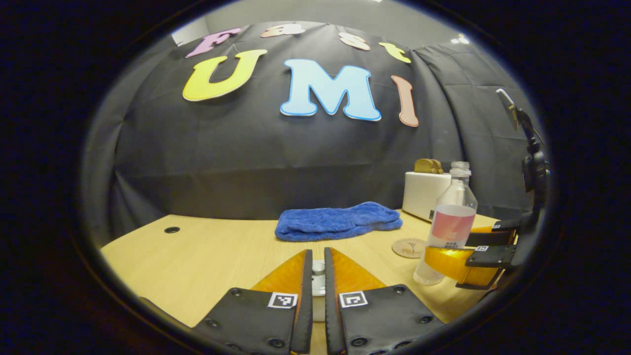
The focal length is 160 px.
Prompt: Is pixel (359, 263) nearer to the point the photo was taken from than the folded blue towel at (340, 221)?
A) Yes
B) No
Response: A

